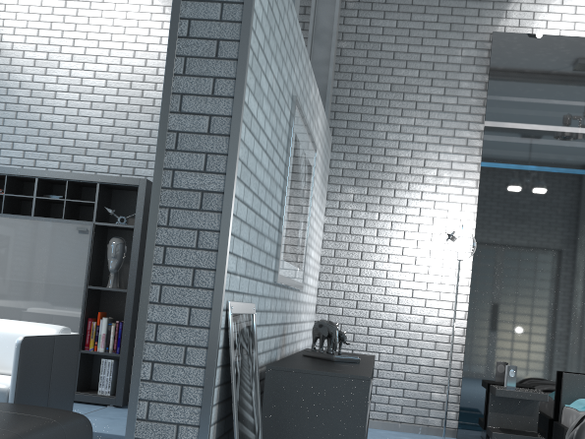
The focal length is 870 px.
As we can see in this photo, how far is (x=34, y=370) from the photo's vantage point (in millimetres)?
5064

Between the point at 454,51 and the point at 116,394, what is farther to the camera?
the point at 454,51

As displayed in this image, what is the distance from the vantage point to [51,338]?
5.28 m

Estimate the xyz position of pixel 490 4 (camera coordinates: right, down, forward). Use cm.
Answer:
(174, -188, 778)

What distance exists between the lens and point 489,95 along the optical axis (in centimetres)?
754

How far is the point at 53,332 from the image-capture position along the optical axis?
5.55m

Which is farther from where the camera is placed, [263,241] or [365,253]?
[365,253]

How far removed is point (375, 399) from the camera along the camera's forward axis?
7.51m

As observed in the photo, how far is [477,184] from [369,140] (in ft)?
3.34

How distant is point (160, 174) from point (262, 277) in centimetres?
108

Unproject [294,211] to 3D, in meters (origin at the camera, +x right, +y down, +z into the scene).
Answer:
(0.01, -0.05, 5.18)

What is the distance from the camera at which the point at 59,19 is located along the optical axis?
819cm

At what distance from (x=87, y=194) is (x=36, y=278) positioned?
2.93 feet

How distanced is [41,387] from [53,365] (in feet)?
0.63

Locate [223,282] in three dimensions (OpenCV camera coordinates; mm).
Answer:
(-253, 234, 3196)

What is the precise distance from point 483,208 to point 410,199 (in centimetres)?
63

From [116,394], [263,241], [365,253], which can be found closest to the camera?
[263,241]

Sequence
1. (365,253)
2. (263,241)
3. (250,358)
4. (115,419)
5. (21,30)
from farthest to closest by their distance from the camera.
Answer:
(21,30)
(365,253)
(115,419)
(263,241)
(250,358)

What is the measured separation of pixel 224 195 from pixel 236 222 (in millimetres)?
178

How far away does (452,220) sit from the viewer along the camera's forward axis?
761 cm

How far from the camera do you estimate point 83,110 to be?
8064 mm

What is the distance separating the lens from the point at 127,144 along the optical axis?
7.99m

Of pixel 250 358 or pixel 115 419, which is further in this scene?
pixel 115 419
